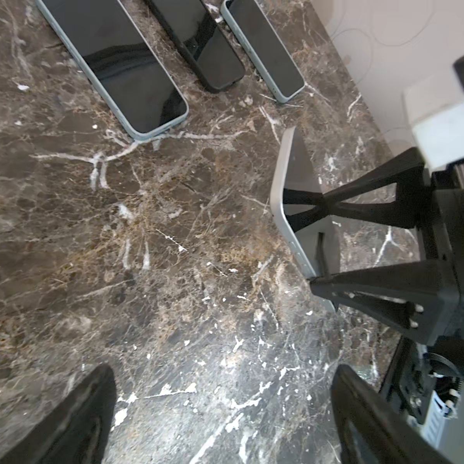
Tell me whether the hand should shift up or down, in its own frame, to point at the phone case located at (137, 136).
Up
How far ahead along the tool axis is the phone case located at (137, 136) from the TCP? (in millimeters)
196 mm
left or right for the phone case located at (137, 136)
Left
